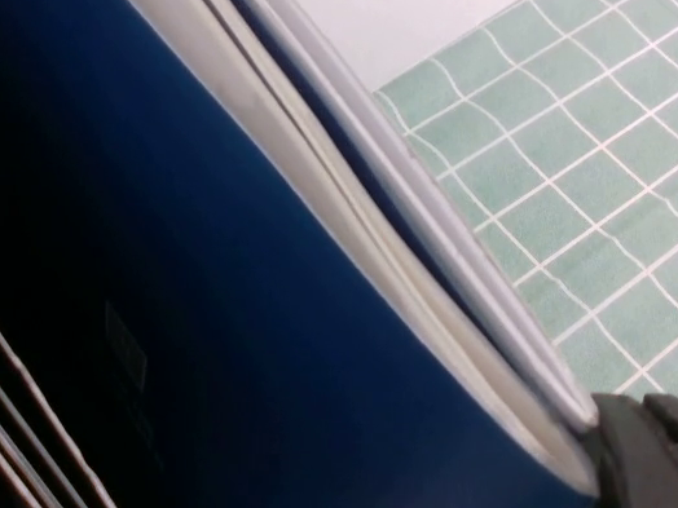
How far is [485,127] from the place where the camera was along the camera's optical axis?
1.884 feet

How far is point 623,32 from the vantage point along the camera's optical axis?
2.117 feet

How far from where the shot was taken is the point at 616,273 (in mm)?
519

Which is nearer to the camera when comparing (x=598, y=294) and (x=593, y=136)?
(x=598, y=294)

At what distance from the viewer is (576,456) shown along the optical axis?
10.5 cm

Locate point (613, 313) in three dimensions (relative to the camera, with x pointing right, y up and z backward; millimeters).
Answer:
(174, -38, -502)

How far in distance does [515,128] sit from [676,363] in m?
0.20

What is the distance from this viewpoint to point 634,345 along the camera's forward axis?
1.611 feet

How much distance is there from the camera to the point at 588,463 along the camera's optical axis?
0.10 meters

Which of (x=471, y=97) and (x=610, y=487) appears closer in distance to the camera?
(x=610, y=487)

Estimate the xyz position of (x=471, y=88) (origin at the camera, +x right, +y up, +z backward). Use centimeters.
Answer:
(9.9, 12.5, -59.3)

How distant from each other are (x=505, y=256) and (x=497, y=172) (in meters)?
0.07

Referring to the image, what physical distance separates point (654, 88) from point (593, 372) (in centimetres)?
25.8

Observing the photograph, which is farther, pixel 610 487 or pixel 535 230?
pixel 535 230

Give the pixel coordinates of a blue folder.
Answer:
(241,325)

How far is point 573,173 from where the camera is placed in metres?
0.56

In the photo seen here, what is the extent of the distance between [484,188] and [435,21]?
0.441 ft

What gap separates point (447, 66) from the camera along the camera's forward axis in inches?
23.75
